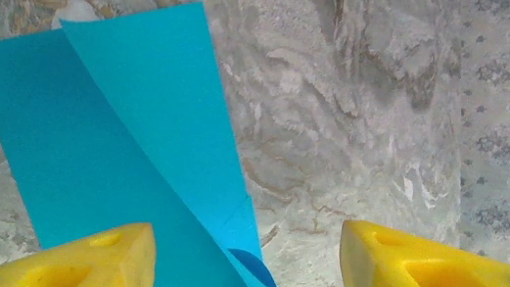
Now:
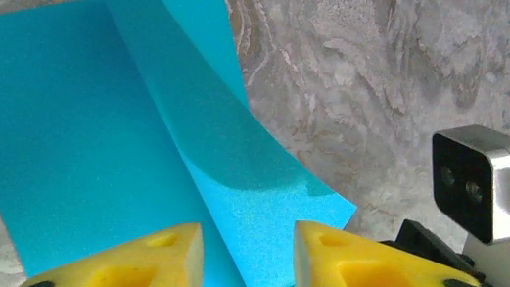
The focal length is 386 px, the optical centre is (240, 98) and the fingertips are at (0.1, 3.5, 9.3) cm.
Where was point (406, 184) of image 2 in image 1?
[363, 185]
